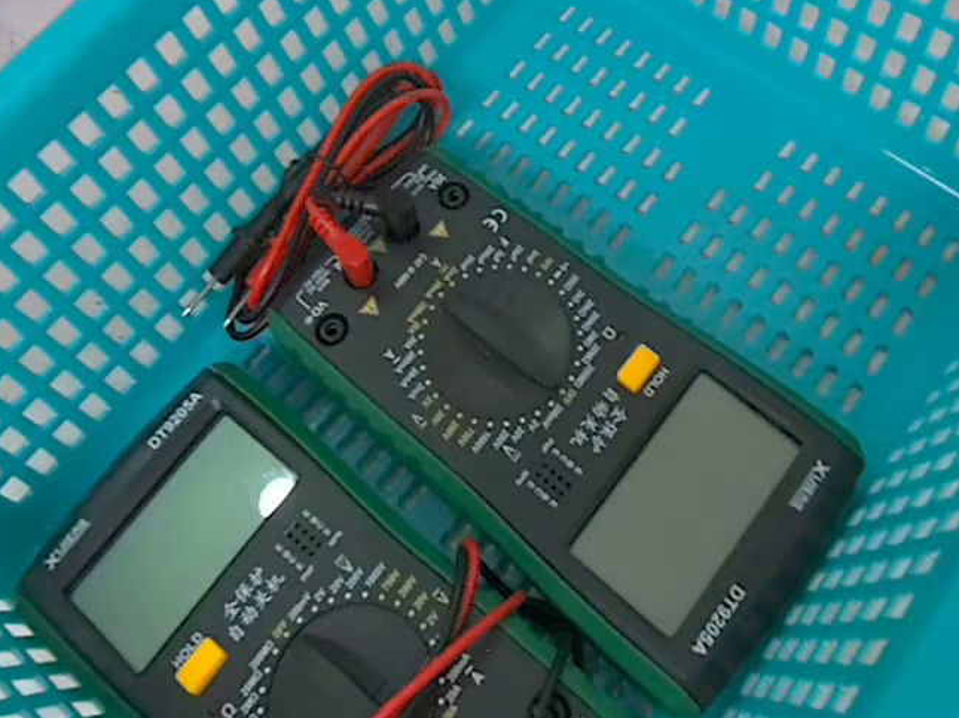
1. Let me know whether the small black multimeter seen at (662, 486) exceeds 20 centimetres in width. Return a boolean.
False
2. Find the real distance, not the image one, between the basket seen at (879, 72) and the small black multimeter seen at (662, 486). No need to be exact. Spell it out.
Fifteen centimetres.
3. Find which of the small black multimeter seen at (662, 486) and the basket seen at (879, 72) lies farther from the camera.
The basket.
4. The small black multimeter seen at (662, 486) length? No need to be exact. Spell it out.
Sixteen centimetres.
